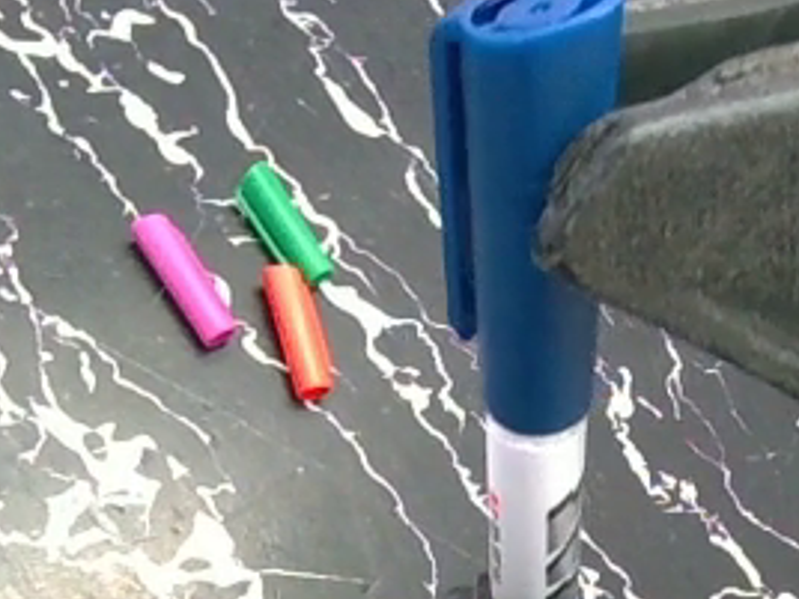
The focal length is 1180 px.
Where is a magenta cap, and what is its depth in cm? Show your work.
Location: (165, 248)
Edge pixels: (146, 216), (227, 341)
Span in pixels = √((227 - 146)² + (341 - 216)²) = 149 px
Real span ≈ 4.4 cm
Depth = focal length · real span / span in pixels = 1180 · 4.4 / 149 = 34.8 cm
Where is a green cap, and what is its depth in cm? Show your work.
Location: (263, 201)
Edge pixels: (246, 174), (318, 280)
Span in pixels = √((318 - 246)² + (280 - 174)²) = 128 px
Real span ≈ 4.0 cm
Depth = focal length · real span / span in pixels = 1180 · 4.0 / 128 = 36.9 cm
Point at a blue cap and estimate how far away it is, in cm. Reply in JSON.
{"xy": [523, 61], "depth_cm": 8.7}
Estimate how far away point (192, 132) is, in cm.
37.5
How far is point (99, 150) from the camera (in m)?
0.357
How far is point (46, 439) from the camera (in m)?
0.317
